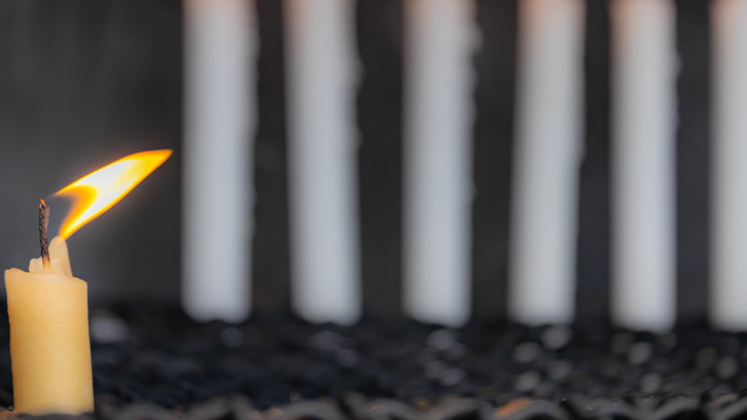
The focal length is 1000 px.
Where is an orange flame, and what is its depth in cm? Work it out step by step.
Position in the image: (107, 186)
Edge pixels: (61, 231), (170, 150)
Apparent size = √((170 - 61)² + (231 - 150)²) = 136 px
Actual size ≈ 2.2 cm
Distance = focal length · actual size / apparent size = 1000 · 2.2 / 136 = 16.2 cm
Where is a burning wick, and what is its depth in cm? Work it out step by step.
Position in the image: (43, 233)
Edge pixels: (41, 198), (46, 273)
Apparent size = √((46 - 41)² + (273 - 198)²) = 75 px
Actual size ≈ 1.2 cm
Distance = focal length · actual size / apparent size = 1000 · 1.2 / 75 = 16.0 cm
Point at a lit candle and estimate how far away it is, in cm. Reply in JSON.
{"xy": [322, 113], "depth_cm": 31.8}
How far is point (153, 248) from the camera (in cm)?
33.9
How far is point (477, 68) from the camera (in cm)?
34.9
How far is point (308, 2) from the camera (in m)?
0.304
